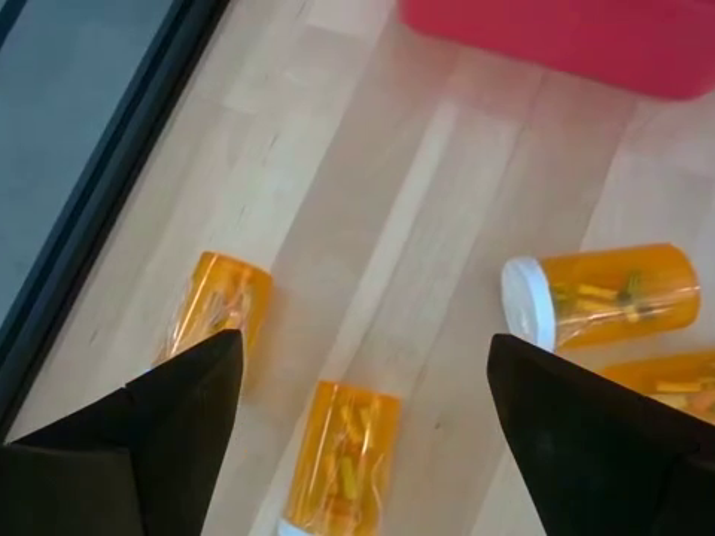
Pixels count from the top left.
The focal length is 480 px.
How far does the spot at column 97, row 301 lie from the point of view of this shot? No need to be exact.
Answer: Around 27 centimeters
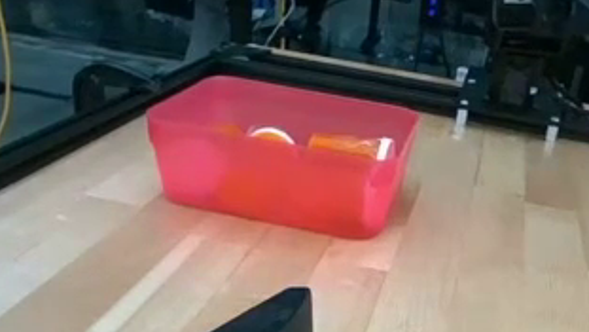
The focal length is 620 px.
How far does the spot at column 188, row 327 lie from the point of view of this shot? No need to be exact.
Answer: Around 35 centimeters
